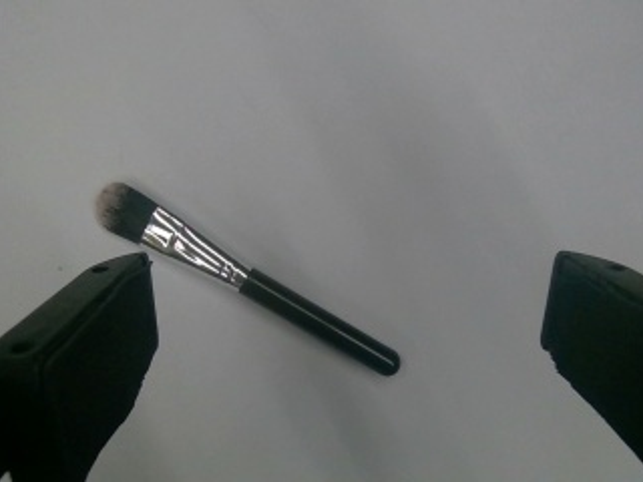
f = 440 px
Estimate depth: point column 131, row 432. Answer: 17.3cm
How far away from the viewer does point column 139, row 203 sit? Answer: 17.2cm
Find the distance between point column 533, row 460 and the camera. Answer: 19.9cm
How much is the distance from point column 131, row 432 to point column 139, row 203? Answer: 9.3cm
